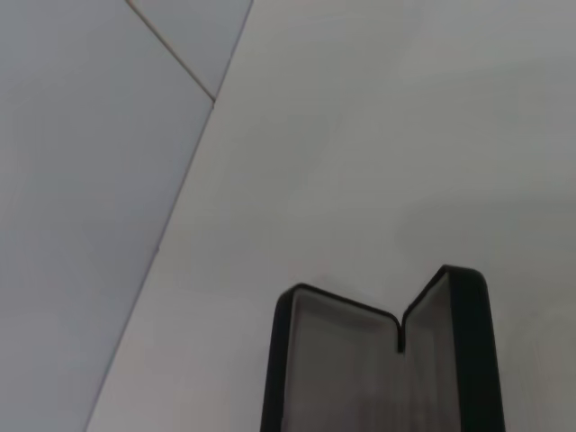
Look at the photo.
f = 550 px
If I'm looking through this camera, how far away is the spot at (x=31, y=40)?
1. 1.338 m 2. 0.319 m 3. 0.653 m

2.

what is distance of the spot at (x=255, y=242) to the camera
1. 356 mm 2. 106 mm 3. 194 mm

1.

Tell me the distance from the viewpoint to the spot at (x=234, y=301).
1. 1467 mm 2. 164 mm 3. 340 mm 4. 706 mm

3.

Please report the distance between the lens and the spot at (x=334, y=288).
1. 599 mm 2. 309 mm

2.

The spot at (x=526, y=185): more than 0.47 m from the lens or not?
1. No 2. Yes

1.

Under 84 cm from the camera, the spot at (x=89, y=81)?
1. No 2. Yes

2.

